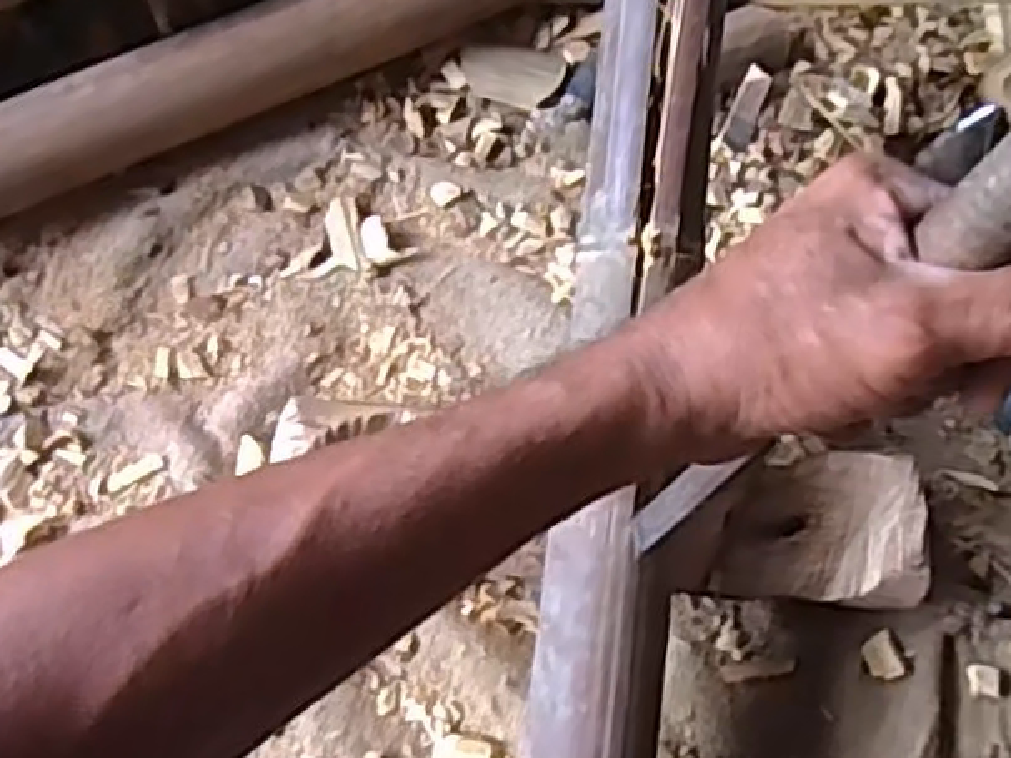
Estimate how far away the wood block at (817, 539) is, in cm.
54.1
